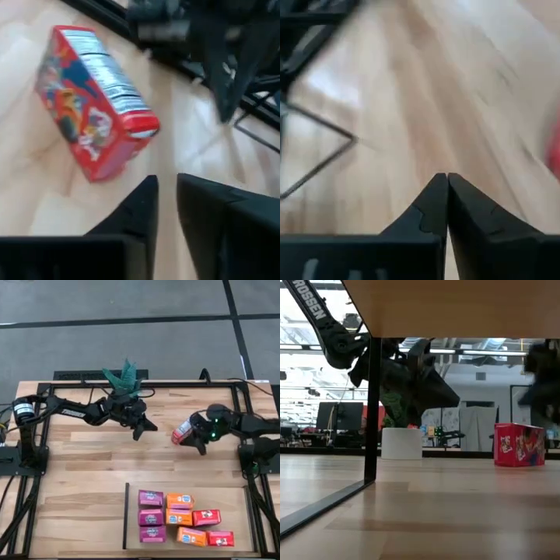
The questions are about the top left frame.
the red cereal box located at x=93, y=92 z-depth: 20.4 cm
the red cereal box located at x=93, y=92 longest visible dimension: 13.0 cm
